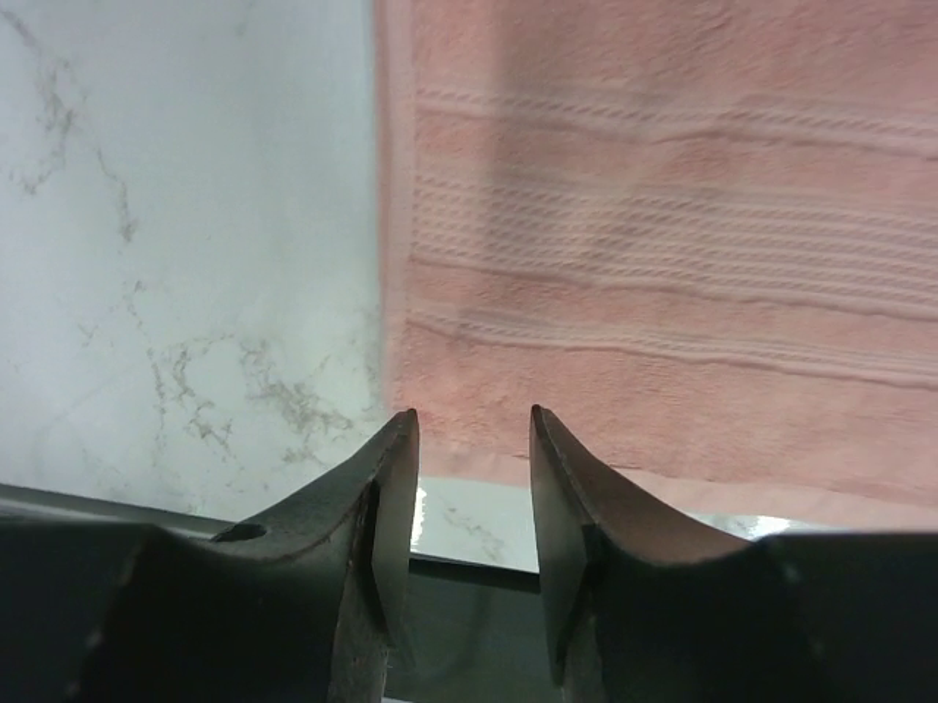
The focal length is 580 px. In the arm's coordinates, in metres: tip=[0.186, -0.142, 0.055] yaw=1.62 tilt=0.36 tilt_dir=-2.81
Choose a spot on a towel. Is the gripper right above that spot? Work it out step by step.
Towel: pixel (660, 208)
Going straight down, the gripper lands at: (488, 336)
Offset right in the image ≈ 0.048 m
Offset up in the image ≈ 0.045 m
Image right, in the arm's axes = (cos(yaw), sin(yaw)) = (cos(1.62), sin(1.62)) = (-0.049, 0.999)
Image up, in the arm's axes = (-sin(yaw), cos(yaw)) = (-0.999, -0.049)
Move = offset right * image right + offset up * image up = 0.048 * (-0.049, 0.999) + 0.045 * (-0.999, -0.049) = (-0.047, 0.046) m
New position = tip + move = (0.186, -0.142) + (-0.047, 0.046) = (0.139, -0.096) m
Length of the move = sqrt((-0.047)^2 + 0.046^2) = 0.066 m
Lined up (within 0.02 m)? 0.066 >= 0.02, so no
